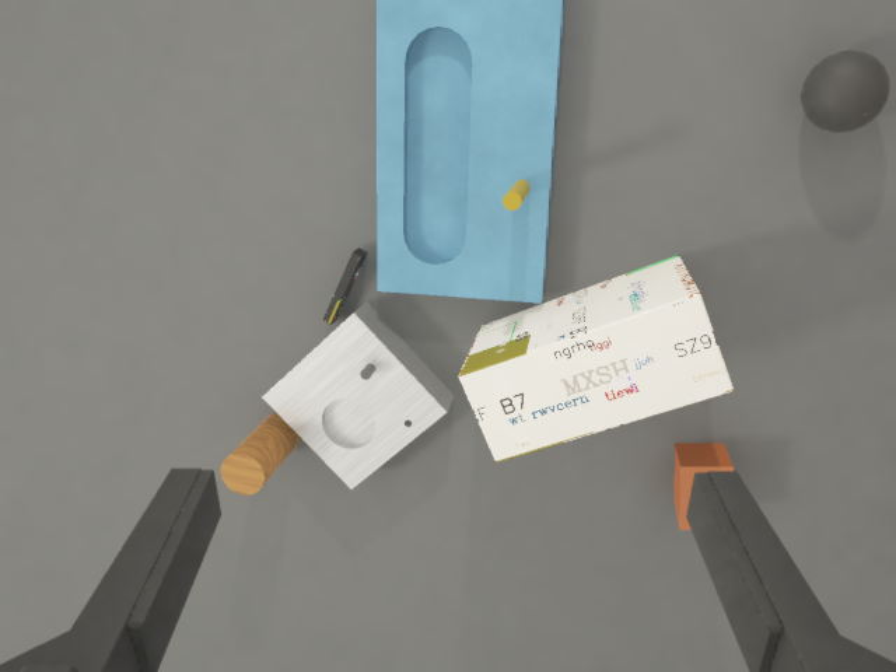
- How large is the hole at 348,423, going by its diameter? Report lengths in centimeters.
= 3.7
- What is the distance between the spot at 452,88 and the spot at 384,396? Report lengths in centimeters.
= 19.6
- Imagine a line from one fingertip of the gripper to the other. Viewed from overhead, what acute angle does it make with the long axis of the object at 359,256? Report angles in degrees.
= 64
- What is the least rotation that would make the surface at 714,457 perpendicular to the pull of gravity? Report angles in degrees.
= 90
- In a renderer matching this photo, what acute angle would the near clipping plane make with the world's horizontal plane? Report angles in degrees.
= 20
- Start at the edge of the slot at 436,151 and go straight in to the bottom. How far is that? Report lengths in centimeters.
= 0.9
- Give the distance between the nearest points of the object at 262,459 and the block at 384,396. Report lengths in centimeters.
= 1.2
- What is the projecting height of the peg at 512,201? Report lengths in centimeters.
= 6.1
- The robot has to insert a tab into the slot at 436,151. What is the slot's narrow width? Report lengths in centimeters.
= 3.9
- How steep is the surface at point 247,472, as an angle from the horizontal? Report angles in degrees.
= 0
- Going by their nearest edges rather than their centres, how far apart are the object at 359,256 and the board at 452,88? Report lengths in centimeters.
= 1.1
